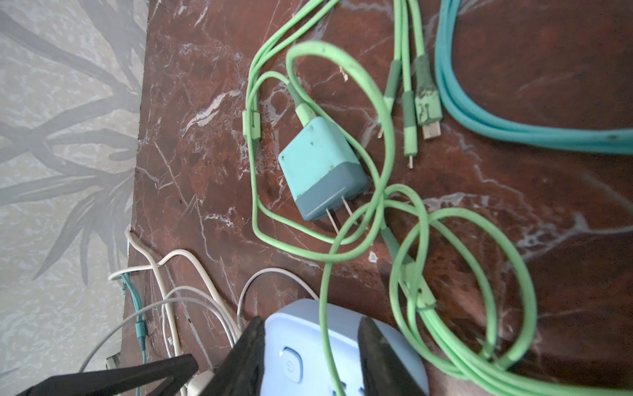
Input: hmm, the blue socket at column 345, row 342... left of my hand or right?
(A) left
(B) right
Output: (B)
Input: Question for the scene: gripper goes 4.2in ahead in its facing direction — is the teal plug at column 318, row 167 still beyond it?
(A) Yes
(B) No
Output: (B)
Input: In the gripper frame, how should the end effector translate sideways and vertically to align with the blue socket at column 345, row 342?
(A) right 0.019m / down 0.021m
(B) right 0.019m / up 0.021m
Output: (A)
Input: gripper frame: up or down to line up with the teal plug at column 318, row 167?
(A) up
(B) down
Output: (A)
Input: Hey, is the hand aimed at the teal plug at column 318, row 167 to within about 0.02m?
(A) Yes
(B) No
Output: (B)
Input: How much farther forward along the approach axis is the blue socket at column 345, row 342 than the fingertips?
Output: 0.007m
